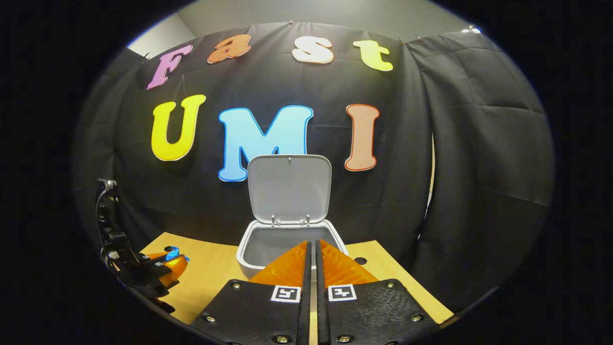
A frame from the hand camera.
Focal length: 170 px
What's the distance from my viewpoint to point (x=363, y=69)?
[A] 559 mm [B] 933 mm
[A] 559 mm
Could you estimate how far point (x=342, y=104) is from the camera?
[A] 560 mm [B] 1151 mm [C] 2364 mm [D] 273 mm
[A] 560 mm
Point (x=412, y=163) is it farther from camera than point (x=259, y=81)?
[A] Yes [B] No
[A] Yes
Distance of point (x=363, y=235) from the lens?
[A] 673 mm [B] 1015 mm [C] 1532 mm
[A] 673 mm
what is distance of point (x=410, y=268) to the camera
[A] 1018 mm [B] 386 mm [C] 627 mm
[C] 627 mm
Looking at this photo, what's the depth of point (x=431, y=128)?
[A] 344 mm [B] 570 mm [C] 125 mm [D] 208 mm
[B] 570 mm
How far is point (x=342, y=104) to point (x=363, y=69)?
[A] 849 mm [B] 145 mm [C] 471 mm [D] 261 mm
[D] 261 mm
